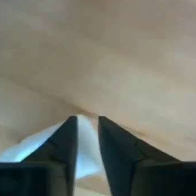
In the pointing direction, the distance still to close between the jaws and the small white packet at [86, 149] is 3 cm.
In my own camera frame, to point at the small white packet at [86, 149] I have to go down.
